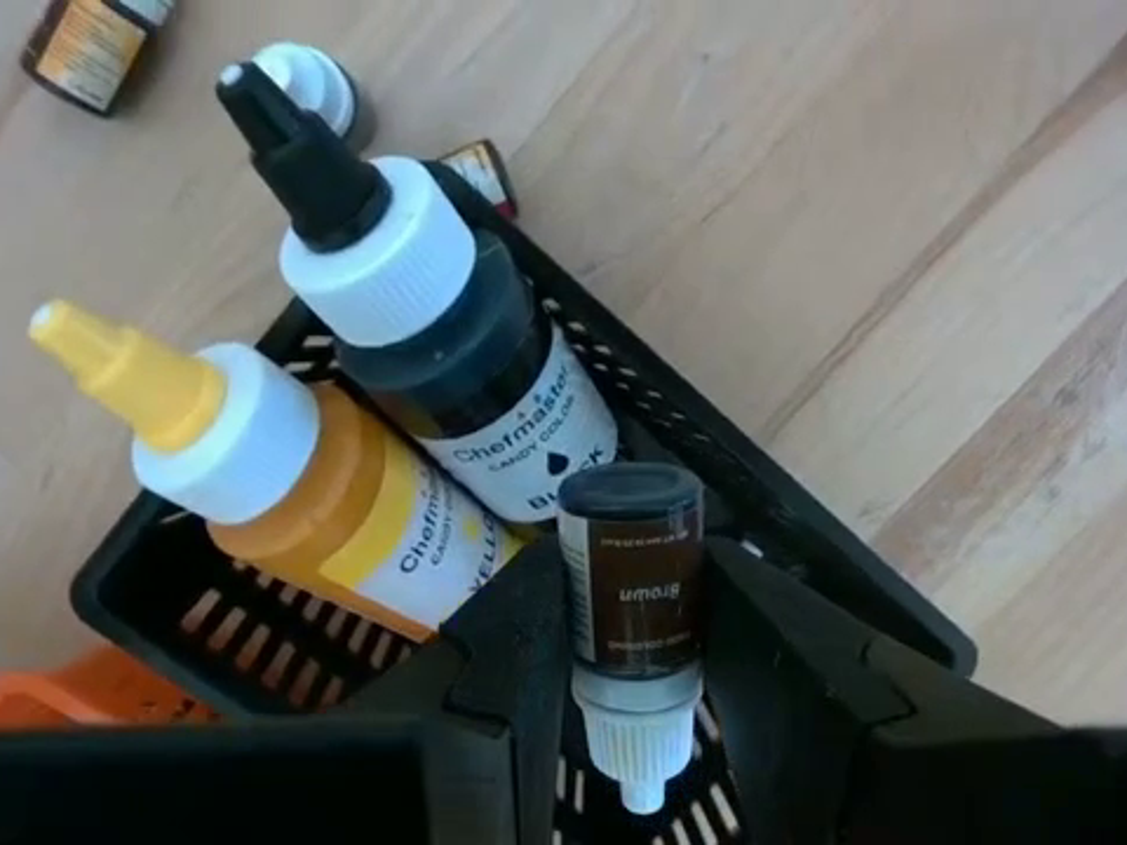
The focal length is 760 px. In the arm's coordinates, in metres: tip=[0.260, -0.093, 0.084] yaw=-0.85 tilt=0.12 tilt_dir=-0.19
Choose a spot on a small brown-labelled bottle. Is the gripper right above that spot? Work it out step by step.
Small brown-labelled bottle: pixel (632, 585)
Spot straight below the gripper: (628, 563)
Error right in the image ~ -0.003 m
Error up in the image ~ 0.007 m (measured parallel to the ground, though from here the point appears below the landing spot)
Image right, in the arm's axes = (cos(yaw), sin(yaw)) = (cos(-0.85), sin(-0.85)) = (0.660, -0.751)
Image up, in the arm's axes = (-sin(yaw), cos(yaw)) = (0.751, 0.660)
Move = error right * image right + error up * image up = -0.003 * (0.660, -0.751) + 0.007 * (0.751, 0.660) = (0.003, 0.007) m
New position = tip + move = (0.260, -0.093) + (0.003, 0.007) = (0.263, -0.086) m
Distance to move = sqrt(0.003**2 + 0.007**2) = 0.008 m
Lined up (within 0.02 m)? 0.008 < 0.02, so yes
